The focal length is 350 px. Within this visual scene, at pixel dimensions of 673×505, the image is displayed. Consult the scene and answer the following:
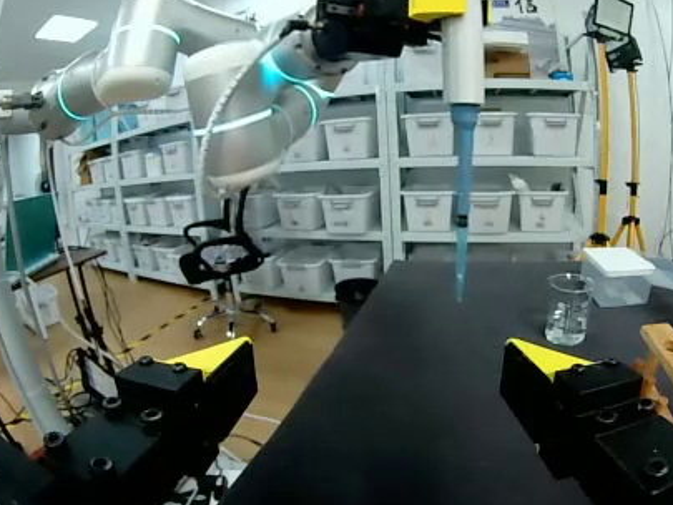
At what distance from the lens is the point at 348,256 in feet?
7.23

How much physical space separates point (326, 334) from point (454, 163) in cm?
119.4

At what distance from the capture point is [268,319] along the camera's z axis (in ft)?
6.83

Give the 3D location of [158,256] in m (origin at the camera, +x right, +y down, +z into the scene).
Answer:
(-1.557, 0.064, 2.789)

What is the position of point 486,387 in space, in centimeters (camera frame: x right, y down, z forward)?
(15.8, 15.3, 34.0)

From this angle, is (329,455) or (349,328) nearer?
(329,455)

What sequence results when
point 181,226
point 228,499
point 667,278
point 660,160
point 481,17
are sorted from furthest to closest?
point 181,226 > point 660,160 > point 667,278 > point 228,499 > point 481,17

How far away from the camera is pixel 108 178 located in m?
2.91

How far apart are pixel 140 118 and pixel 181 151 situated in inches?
32.81

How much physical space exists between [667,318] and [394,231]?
5.383ft

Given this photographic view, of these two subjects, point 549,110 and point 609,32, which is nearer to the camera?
point 609,32

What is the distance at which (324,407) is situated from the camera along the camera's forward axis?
1.145ft

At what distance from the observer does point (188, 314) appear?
7.666ft

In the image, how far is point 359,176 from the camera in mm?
2310

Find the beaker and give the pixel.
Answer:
(569, 309)

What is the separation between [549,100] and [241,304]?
8.262 ft

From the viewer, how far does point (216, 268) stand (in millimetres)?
1763

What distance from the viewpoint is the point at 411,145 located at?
179.2 centimetres
